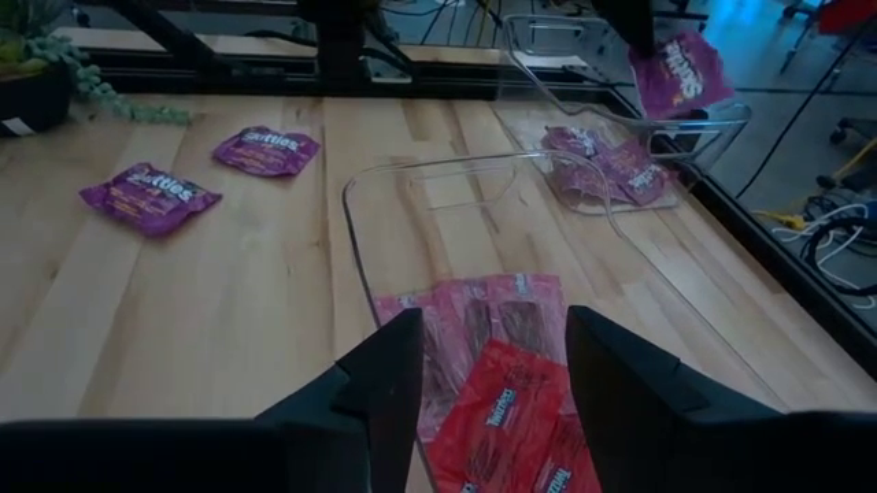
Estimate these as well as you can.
**Question:** Would it be wrong to say the gripper is to the left of the purple candy packet at x=680, y=77 in the wrist camera image?
**Answer:** no

**Question:** To push the red candy packet at x=485, y=451 toward the purple candy packet at x=680, y=77, which side of the red candy packet at x=485, y=451 does my hand go on, right or left, from the camera's view?
**Answer:** left

